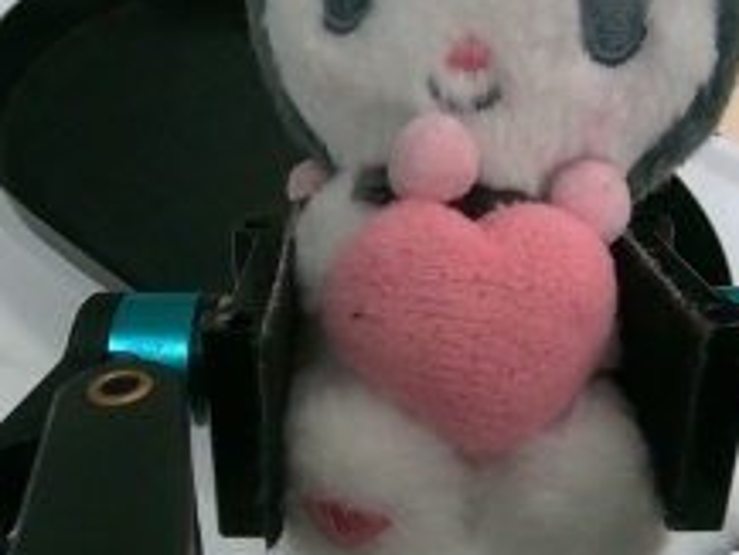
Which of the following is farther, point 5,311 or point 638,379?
point 5,311

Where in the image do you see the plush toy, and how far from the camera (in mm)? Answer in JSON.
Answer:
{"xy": [481, 216], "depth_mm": 79}

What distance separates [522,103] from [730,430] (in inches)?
1.55

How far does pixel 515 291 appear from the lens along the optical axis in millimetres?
73

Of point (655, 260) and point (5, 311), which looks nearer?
point (655, 260)

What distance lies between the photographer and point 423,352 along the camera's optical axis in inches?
2.92

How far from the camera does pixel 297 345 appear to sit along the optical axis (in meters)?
0.086

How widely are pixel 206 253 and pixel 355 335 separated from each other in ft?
0.679

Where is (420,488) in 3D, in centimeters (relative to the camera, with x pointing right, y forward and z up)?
(0.5, 7.8, -2.2)

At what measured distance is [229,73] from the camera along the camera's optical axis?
0.317m

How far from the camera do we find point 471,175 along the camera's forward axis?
7.8cm

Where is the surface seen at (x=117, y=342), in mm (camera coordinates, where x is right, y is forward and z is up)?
(-26, 78, -7)

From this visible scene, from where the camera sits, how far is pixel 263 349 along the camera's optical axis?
7.4 cm

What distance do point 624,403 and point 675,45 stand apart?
0.040m

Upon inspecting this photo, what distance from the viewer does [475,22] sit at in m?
0.073

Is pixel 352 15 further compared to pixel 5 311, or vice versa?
pixel 5 311

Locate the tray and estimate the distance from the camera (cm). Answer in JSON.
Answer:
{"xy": [103, 114], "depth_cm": 30.4}

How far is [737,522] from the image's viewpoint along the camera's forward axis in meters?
0.237

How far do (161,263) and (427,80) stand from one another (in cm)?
21.3
